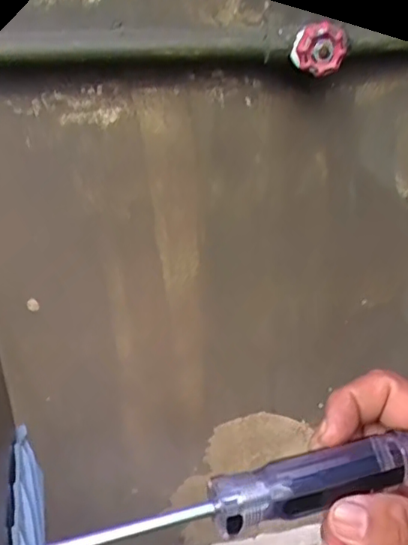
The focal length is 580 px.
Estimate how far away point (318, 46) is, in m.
0.550
